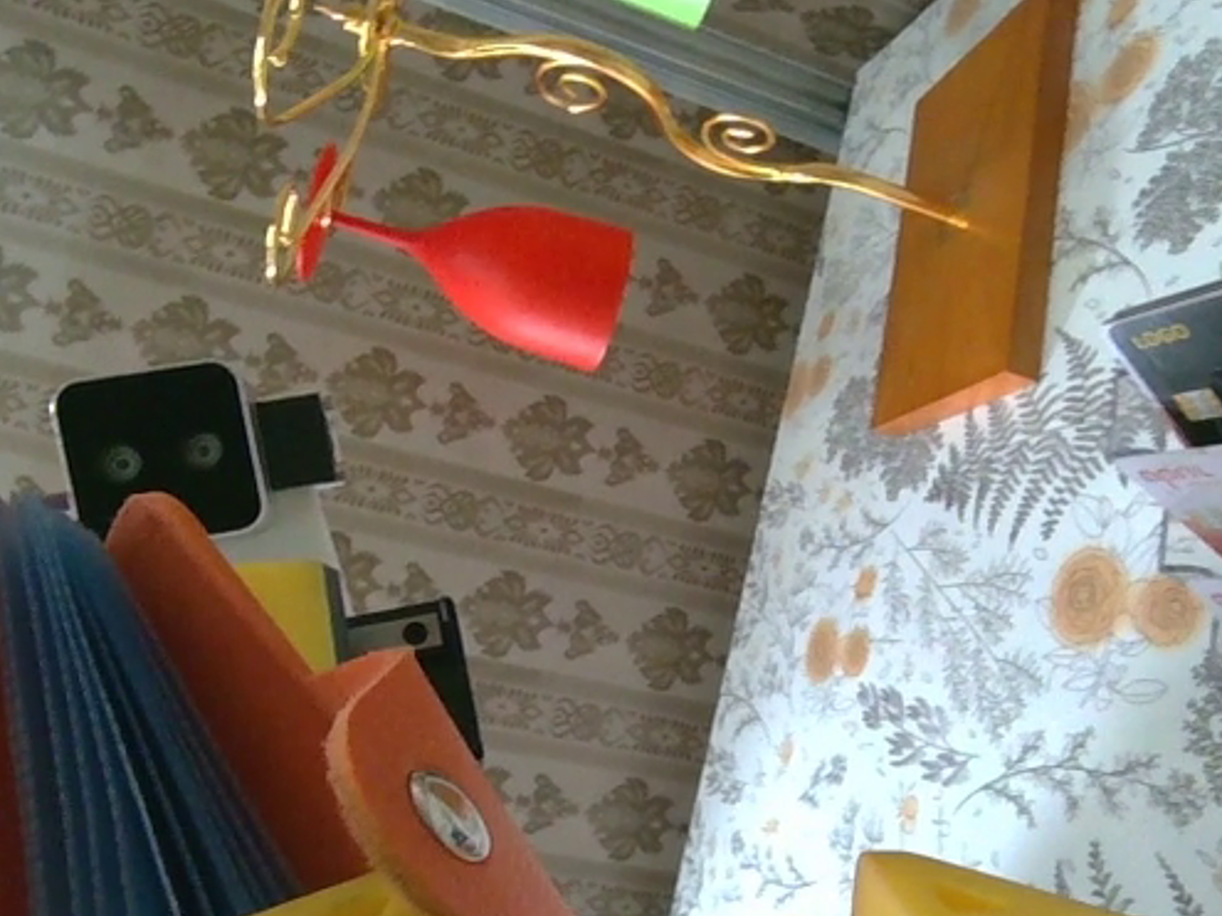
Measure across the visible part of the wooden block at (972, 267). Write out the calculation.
Physical span ~ 21.5 cm
Edge pixels: (953, 414), (1006, 17)
Span in the image = sqrt((1006 - 953)**2 + (414 - 17)**2) = 401 px
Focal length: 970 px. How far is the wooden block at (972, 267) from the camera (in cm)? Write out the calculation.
Distance = focal length * physical span / span in the image = 970 * 21.5 / 401 = 52.0 cm
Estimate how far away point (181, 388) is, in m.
0.225
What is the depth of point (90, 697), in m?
0.100
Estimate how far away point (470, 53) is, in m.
0.430
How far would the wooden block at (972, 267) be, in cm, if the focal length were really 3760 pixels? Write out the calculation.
Distance = focal length * physical span / span in the image = 3760 * 21.5 / 401 = 201.6 cm
